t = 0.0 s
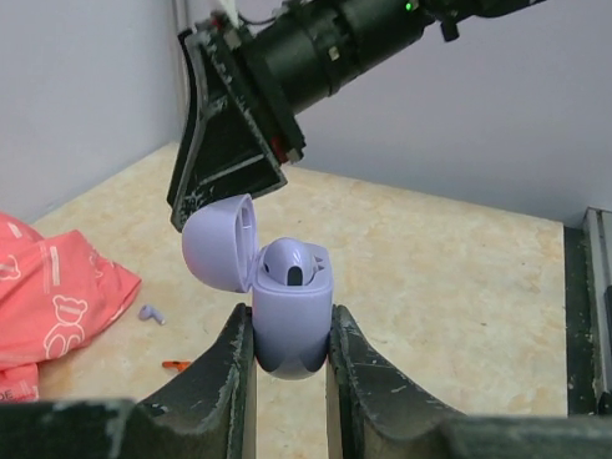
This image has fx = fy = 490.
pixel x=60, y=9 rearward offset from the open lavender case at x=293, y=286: 0.55 metres
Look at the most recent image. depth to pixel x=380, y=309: 0.55 metres
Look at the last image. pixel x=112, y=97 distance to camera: 0.79 metres
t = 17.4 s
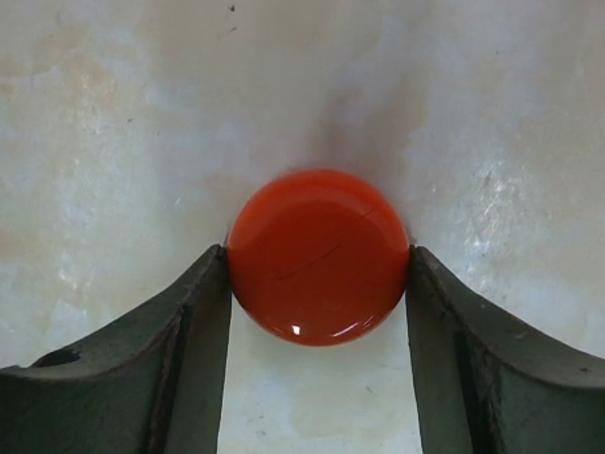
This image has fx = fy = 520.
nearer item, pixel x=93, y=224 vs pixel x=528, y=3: pixel x=528, y=3
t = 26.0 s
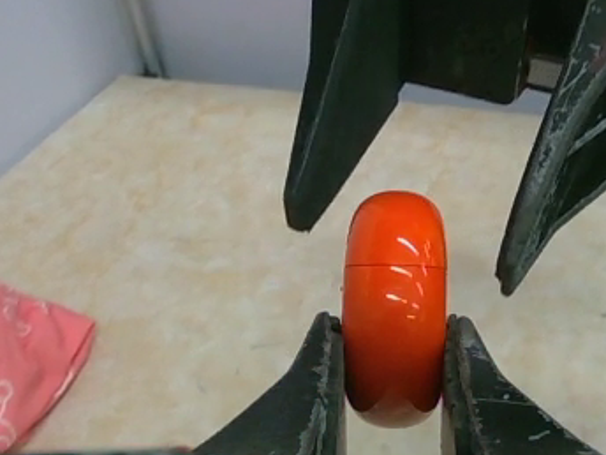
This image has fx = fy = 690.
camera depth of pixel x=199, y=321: 0.56 metres
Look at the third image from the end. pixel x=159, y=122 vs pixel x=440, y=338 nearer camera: pixel x=440, y=338
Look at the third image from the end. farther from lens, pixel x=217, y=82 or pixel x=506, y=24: pixel x=506, y=24
